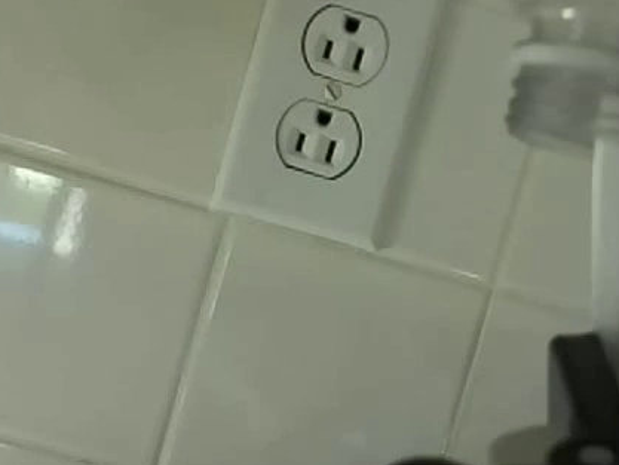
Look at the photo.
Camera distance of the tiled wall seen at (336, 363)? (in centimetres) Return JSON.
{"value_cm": 44.3}
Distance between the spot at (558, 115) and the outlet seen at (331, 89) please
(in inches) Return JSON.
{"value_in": 11.1}
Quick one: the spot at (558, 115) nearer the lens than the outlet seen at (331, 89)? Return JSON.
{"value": true}
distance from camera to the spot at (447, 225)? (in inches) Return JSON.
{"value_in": 17.3}
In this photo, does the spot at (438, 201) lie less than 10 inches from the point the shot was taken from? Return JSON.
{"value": false}
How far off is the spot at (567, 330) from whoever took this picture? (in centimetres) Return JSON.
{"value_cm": 44.1}
